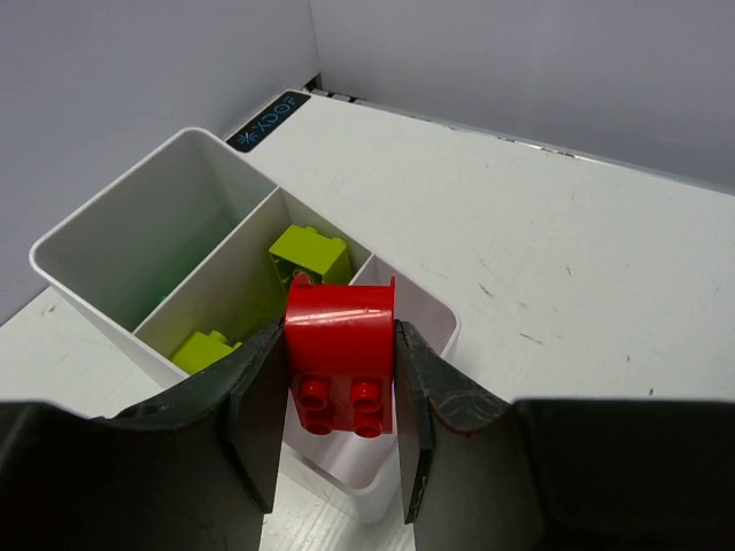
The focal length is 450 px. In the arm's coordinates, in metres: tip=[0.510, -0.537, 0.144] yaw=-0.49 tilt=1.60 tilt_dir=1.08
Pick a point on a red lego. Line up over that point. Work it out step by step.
Red lego: pixel (340, 339)
Where the gripper would land: (342, 330)
Offset right in the picture ≈ 0.002 m
Offset up in the picture ≈ -0.014 m
Picture right, in the arm's axes = (cos(yaw), sin(yaw)) = (cos(-0.49), sin(-0.49)) = (0.882, -0.471)
Picture up, in the arm's axes = (-sin(yaw), cos(yaw)) = (0.471, 0.882)
Move = offset right × picture right + offset up × picture up = 0.002 × (0.882, -0.471) + (-0.014) × (0.471, 0.882) = (-0.005, -0.013) m
Goal = tip + move = (0.510, -0.537) + (-0.005, -0.013) = (0.505, -0.550) m
Distance to move = √((-0.005)² + (-0.013)²) = 0.014 m
Lined up to begin with (within 0.02 m)? 0.014 < 0.02, so yes
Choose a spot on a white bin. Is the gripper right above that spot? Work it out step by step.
White bin: pixel (172, 144)
Where the gripper would land: (342, 330)
Offset right in the picture ≈ -0.080 m
Offset up in the picture ≈ 0.098 m
Picture right, in the arm's axes = (cos(yaw), sin(yaw)) = (cos(-0.49), sin(-0.49)) = (0.882, -0.471)
Picture up, in the arm's axes = (-sin(yaw), cos(yaw)) = (0.471, 0.882)
Move = offset right × picture right + offset up × picture up = -0.080 × (0.882, -0.471) + 0.098 × (0.471, 0.882) = (-0.024, 0.124) m
Goal = tip + move = (0.510, -0.537) + (-0.024, 0.124) = (0.486, -0.413) m
Distance to move = √((-0.024)² + 0.124²) = 0.126 m
Lined up (within 0.02 m)? 0.126 ≥ 0.02, so no
